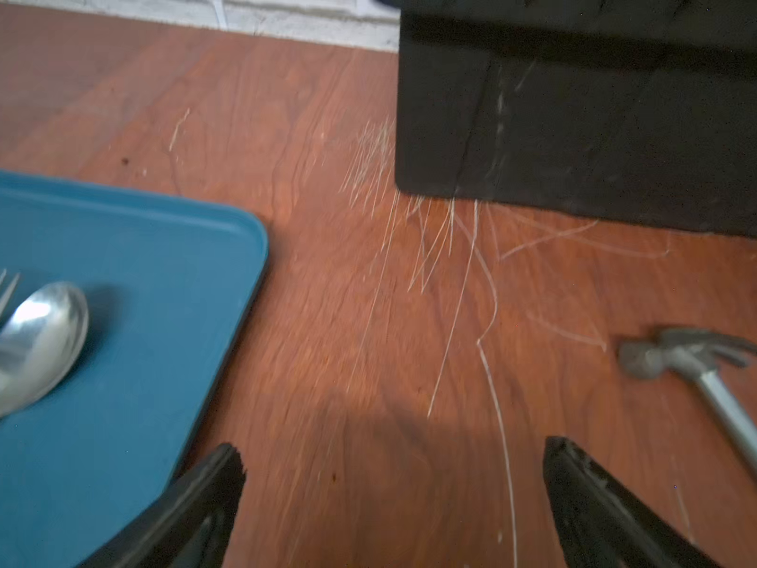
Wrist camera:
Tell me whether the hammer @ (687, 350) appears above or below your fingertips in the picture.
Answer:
above
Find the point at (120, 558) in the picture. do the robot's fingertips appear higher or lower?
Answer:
higher
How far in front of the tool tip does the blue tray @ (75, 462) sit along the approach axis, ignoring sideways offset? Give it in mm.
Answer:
18 millimetres
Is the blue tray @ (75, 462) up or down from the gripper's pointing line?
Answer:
down
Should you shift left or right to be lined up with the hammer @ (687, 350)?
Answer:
right
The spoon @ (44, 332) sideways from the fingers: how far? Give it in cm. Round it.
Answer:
left: 16 centimetres
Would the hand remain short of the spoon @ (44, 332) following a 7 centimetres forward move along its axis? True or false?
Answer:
false
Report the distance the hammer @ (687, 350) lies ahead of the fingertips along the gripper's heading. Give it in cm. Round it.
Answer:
6 centimetres
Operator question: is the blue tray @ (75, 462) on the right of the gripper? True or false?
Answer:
false
